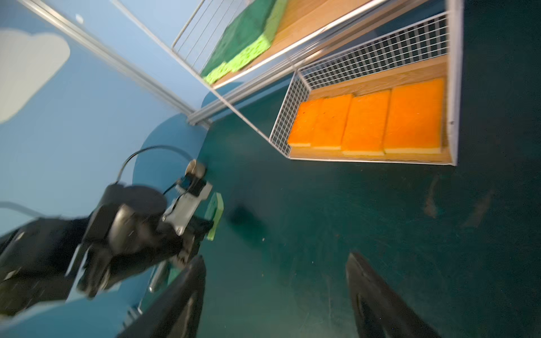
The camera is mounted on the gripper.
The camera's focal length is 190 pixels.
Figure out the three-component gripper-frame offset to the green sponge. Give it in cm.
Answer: 3.0 to the left, 10.7 up, 19.7 forward
